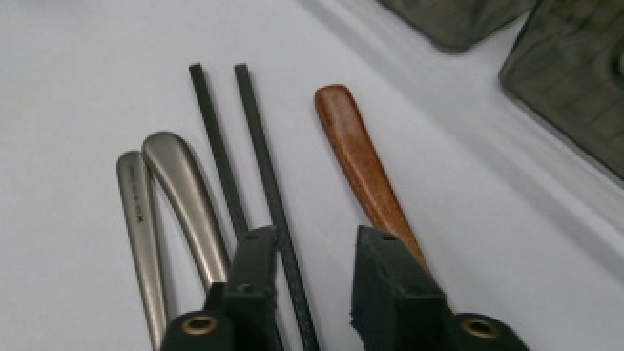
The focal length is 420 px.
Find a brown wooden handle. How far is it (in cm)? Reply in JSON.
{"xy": [344, 124], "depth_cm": 16.7}
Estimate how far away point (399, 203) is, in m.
0.16
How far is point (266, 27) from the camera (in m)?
0.21
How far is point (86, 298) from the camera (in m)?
0.15
